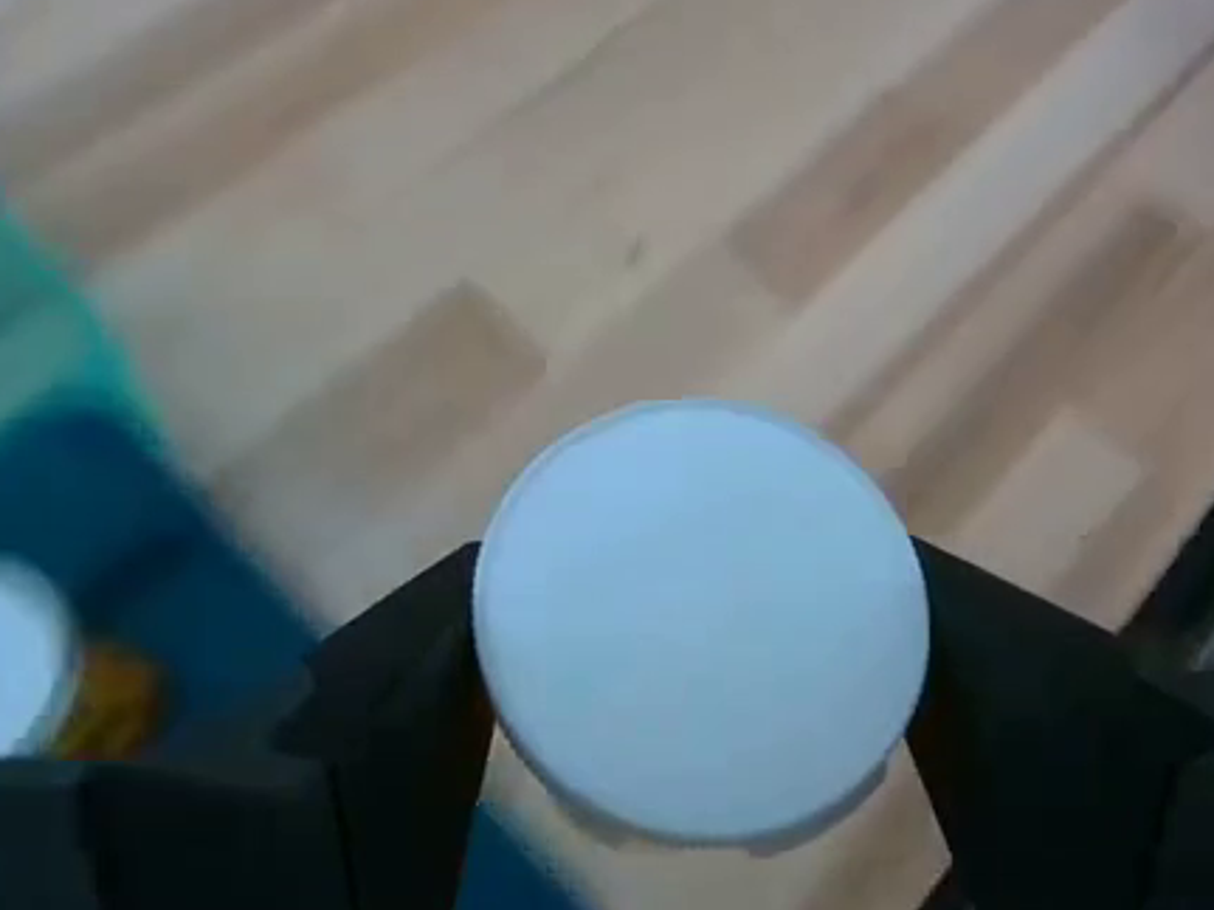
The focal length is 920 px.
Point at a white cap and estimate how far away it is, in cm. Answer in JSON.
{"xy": [699, 609], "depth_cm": 9.3}
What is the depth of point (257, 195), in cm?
33.0
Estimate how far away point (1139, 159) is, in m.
0.360
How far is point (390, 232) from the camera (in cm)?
32.6
